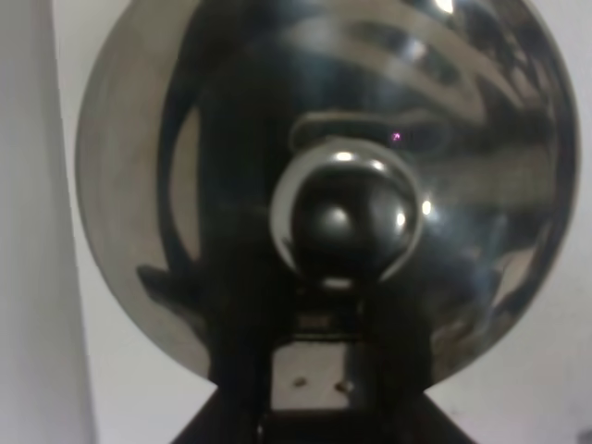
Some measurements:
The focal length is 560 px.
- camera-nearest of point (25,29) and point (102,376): Point (25,29)
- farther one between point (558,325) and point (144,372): Point (144,372)
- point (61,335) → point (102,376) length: 36 mm
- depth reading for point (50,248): 337 mm
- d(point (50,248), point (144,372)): 93 mm
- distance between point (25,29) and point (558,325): 291 mm
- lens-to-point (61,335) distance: 353 mm
